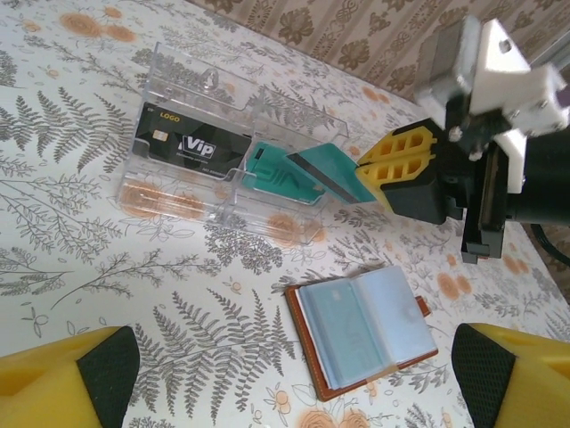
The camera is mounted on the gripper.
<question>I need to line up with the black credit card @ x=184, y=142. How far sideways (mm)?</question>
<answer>92 millimeters left</answer>
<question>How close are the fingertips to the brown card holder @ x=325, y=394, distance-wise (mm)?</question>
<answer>Approx. 236 millimeters</answer>
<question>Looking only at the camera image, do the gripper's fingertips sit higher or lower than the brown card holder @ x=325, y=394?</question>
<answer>Higher</answer>
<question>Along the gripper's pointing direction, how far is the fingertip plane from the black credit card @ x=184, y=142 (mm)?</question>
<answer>Approx. 228 millimeters</answer>
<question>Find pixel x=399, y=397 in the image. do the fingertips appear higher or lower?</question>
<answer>Higher</answer>
